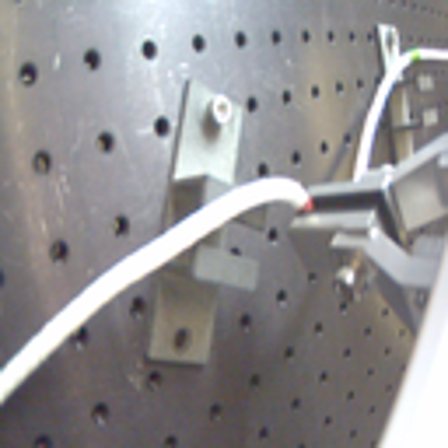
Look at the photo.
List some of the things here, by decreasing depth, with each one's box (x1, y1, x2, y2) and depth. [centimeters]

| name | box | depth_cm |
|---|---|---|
| metal bracket | [378, 24, 413, 161] | 25.4 |
| white cable | [354, 49, 448, 182] | 24.9 |
| metal bolt | [210, 94, 231, 126] | 15.5 |
| metal bracket | [147, 80, 259, 364] | 15.5 |

